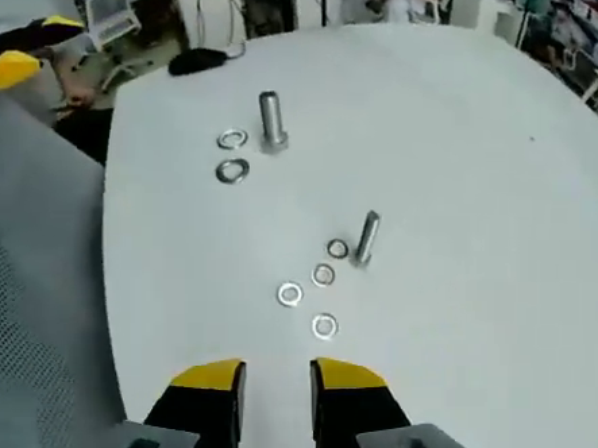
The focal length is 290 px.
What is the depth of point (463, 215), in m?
0.23
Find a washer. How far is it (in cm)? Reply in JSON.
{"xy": [227, 176], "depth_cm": 28.1}
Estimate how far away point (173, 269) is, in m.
0.23
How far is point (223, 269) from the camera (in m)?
0.23
